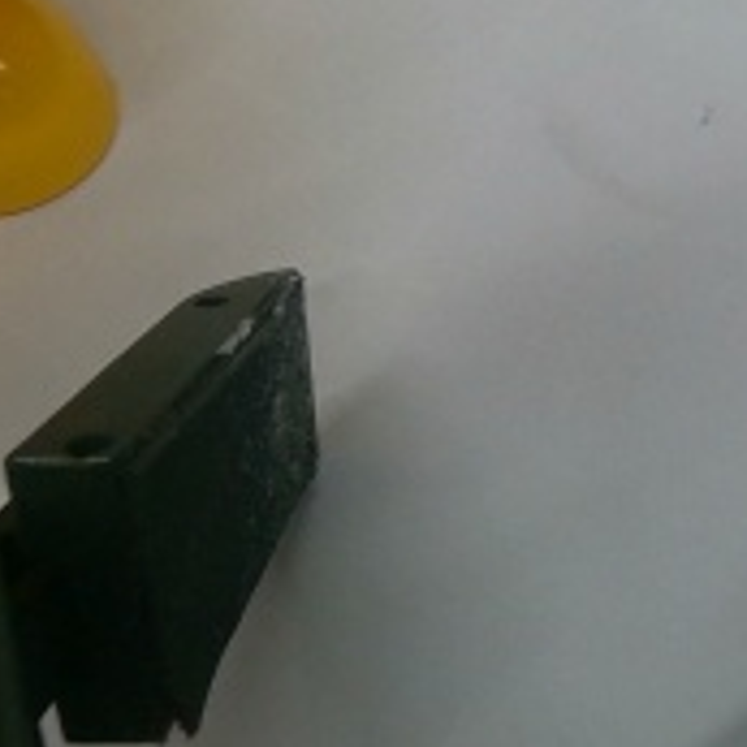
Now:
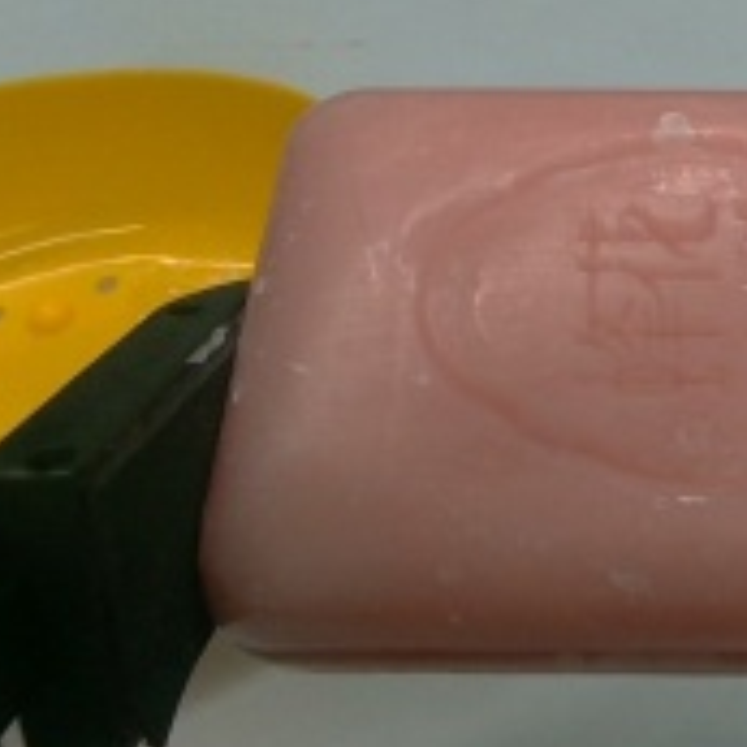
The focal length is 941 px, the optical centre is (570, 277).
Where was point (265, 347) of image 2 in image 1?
moved
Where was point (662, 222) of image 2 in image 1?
moved
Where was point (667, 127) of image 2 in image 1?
moved
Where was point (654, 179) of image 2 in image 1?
moved
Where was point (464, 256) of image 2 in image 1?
moved
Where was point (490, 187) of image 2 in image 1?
moved
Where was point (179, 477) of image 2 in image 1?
on the gripper
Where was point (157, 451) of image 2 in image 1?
on the gripper
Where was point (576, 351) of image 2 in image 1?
moved
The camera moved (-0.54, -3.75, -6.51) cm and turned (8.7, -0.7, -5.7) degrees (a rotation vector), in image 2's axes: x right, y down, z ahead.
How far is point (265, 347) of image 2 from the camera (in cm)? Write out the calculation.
In image 1: it moved, so can't triangulate
Depth by eye ≈ 7.1 cm
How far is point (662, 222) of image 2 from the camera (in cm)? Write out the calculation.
In image 1: it moved, so can't triangulate
Depth by eye ≈ 7.4 cm
